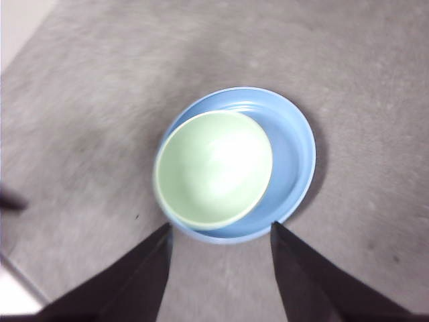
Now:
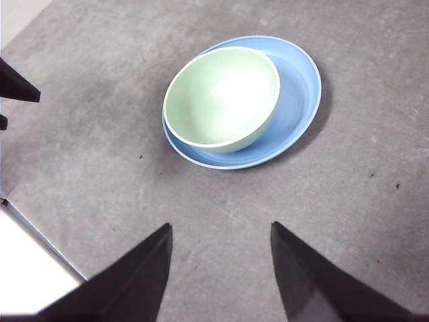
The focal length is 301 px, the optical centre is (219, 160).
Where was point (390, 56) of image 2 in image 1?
[388, 107]
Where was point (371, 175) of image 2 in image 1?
[370, 246]
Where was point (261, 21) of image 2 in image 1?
[251, 63]
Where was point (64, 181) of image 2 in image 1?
[63, 242]
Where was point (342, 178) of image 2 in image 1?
[340, 249]
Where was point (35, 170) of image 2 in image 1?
[34, 229]
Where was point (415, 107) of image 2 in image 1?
[415, 170]
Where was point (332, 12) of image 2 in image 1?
[326, 53]
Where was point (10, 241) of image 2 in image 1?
[17, 305]
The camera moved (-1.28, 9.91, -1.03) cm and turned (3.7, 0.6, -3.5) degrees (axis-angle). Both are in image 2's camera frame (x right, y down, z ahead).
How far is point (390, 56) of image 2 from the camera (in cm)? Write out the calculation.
Match in image 1: (388, 107)
Lens distortion: small
Corrected for the turn = (388, 107) rotated by (-3.7, -0.6, 3.5) degrees = (385, 137)
Disparity in y = 137 - 56 = 81 px
Pixels from centre = 137 - 160 = -23 px
Depth = (focal length × move down - pixels from centre × move ahead) / disparity = (301 × 9.91 - (-23) × (-1.03)) / 81 = (2982.91 - 23.69) / 81 = 2959.22 / 81 = 36.5 cm
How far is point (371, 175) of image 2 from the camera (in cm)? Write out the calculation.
Match in image 1: (370, 246)
Lens distortion: small
Corrected for the turn = (370, 246) rotated by (-3.7, -0.6, 3.5) degrees = (363, 276)
Disparity in y = 276 - 175 = 101 px
Pixels from centre = 276 - 160 = 116 px
Depth = (focal length × move down - pixels from centre × move ahead) / disparity = (301 × 9.91 - 116 × (-1.03)) / 101 = (2982.91 - (-119.48)) / 101 = 3102.39 / 101 = 30.7 cm
